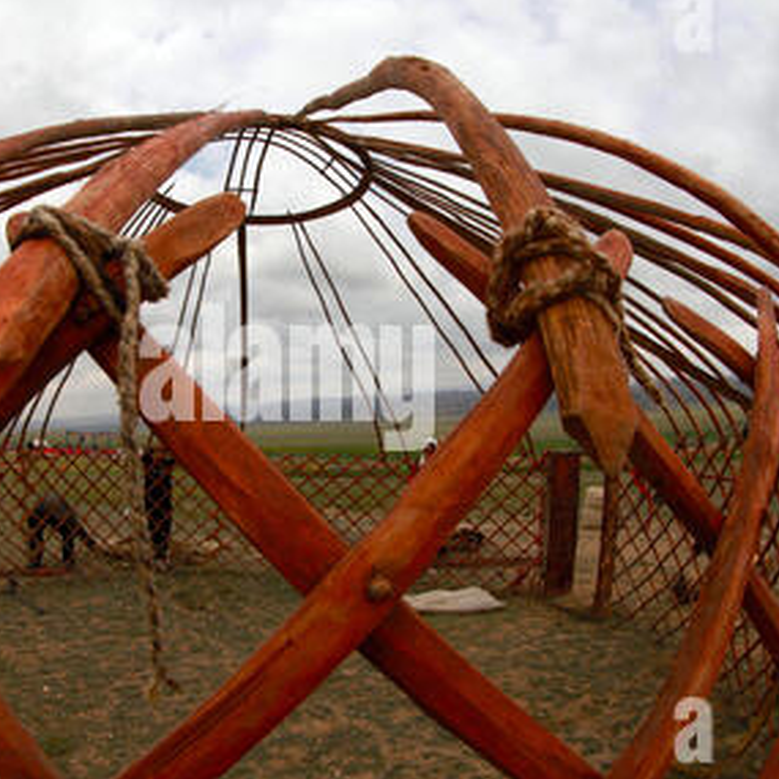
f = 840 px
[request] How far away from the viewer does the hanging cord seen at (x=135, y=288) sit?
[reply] 0.638 meters.
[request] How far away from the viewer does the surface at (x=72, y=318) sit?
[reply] 0.648 meters.
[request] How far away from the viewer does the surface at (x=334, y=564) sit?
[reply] 0.638 meters.
